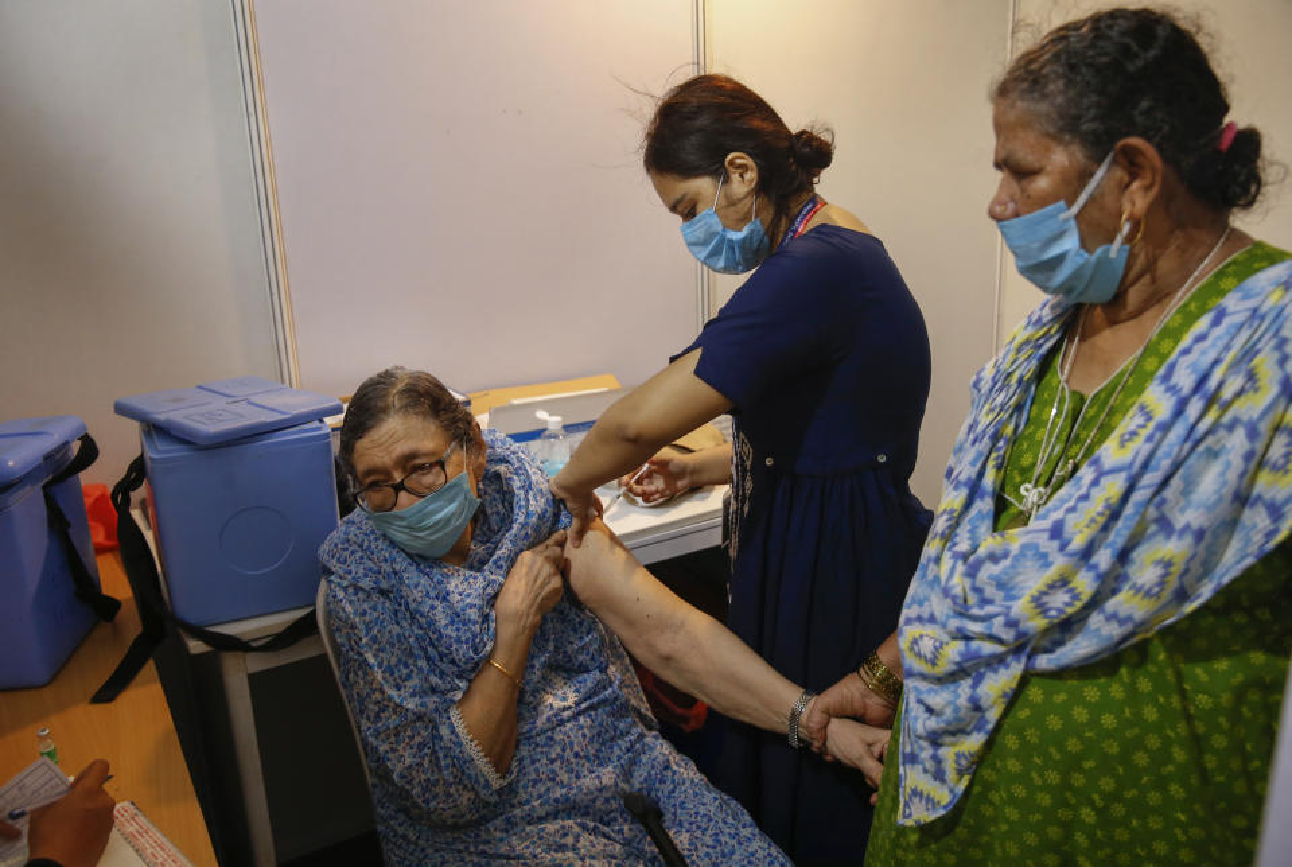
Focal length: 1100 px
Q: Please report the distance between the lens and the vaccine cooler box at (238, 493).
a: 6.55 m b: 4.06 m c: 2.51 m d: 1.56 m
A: d: 1.56 m
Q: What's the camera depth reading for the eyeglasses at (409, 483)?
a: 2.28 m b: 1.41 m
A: b: 1.41 m
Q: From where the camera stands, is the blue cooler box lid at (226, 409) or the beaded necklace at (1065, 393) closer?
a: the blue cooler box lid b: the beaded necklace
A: b: the beaded necklace
